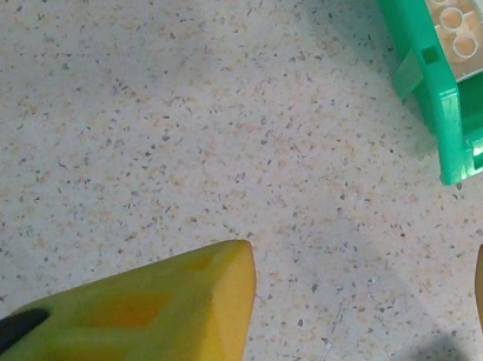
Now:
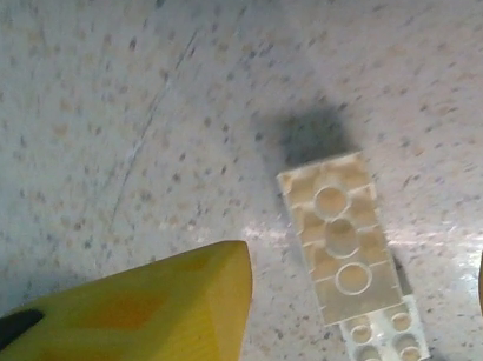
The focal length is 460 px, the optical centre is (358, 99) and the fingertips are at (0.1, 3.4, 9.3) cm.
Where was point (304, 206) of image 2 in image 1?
out of view
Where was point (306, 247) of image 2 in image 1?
out of view
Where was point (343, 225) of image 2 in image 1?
out of view
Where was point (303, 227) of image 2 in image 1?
out of view
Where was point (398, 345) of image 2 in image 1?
out of view
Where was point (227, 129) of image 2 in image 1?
out of view
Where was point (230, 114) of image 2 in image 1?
[375, 359]
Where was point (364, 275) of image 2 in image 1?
out of view
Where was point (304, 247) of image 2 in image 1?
out of view
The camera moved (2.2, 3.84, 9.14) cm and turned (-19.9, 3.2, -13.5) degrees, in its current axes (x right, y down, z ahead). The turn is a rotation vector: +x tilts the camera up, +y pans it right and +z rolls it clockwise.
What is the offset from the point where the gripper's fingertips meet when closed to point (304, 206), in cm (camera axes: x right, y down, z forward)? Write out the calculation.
Match in image 1: out of view, so can't triangulate
Depth by eye ≈ 16.1 cm
Right of the camera = (x - centre x) · depth / focal length = (304 - 358) · 16.1 / 460 = -1.9 cm
Down from the camera = (y - centre y) · depth / focal length = (206 - 99) · 16.1 / 460 = 3.7 cm
From the fingertips = (right, down, depth) - fingertips = (-1.9, 3.7, 16.1) - (0.1, 3.4, 9.3) = (-2.0, 0.3, 6.8) cm
Between the fingers? no
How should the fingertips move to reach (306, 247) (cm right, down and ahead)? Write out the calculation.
Match in image 1: out of view, so can't triangulate
Depth by eye ≈ 16.6 cm
Right of the camera = (x - centre x) · depth / focal length = (306 - 358) · 16.6 / 460 = -1.9 cm
Down from the camera = (y - centre y) · depth / focal length = (247 - 99) · 16.6 / 460 = 5.3 cm
From the fingertips = (right, down, depth) - fingertips = (-1.9, 5.3, 16.6) - (0.1, 3.4, 9.3) = (-2.0, 1.9, 7.3) cm
Between the fingers? no
